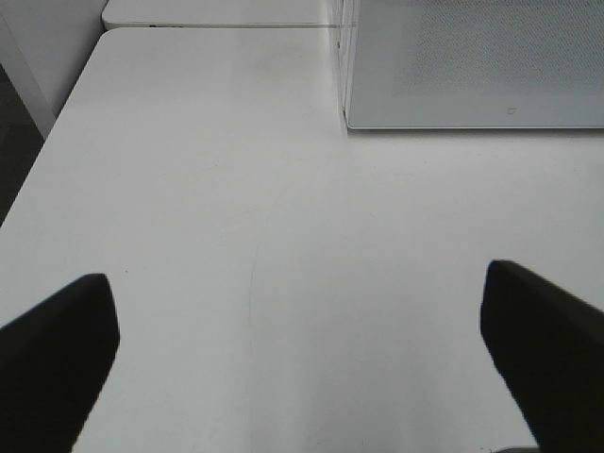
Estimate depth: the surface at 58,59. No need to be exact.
24 in
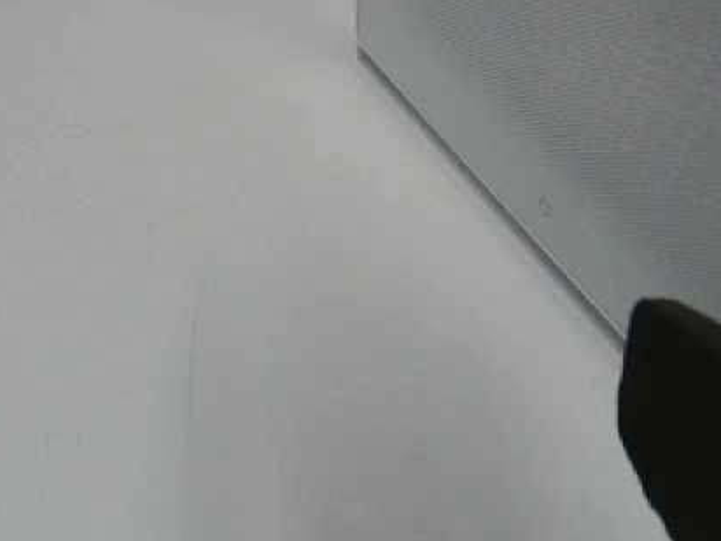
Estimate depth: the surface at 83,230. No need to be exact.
18 in
